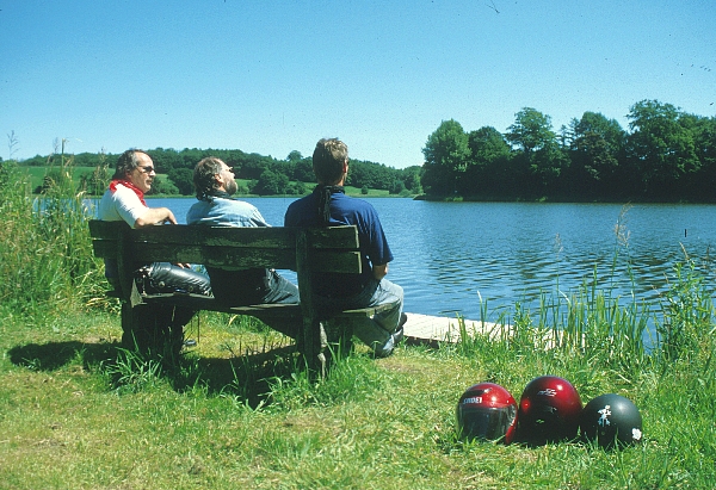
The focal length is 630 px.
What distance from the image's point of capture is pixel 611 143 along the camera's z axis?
243 feet

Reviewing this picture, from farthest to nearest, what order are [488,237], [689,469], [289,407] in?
[488,237]
[289,407]
[689,469]

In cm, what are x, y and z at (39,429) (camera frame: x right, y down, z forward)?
(-171, 99, 341)

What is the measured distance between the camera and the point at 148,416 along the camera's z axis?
358 centimetres

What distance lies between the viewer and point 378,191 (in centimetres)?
7094

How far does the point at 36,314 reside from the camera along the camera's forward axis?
6.08 m

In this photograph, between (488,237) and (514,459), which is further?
(488,237)

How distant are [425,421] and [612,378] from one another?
2.17 meters

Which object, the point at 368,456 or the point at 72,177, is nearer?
the point at 368,456

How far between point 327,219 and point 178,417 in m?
1.51

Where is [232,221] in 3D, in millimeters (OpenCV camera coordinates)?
(-877, -166, 4422)

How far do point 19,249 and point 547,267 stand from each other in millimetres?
14247

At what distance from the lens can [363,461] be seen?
2.95 metres

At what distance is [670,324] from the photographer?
5453mm

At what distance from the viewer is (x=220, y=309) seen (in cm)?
436

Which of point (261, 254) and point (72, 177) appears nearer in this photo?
point (261, 254)

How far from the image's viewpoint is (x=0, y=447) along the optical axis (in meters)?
3.16

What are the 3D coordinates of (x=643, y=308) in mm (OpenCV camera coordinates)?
(2617, 579, 5812)

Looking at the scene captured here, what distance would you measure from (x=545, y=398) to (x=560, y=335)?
2.59 m

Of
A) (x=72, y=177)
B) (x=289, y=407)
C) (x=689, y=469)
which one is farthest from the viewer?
(x=72, y=177)

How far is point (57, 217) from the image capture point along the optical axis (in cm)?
731

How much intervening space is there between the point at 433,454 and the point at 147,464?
1.35 metres

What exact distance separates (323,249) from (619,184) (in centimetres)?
7145
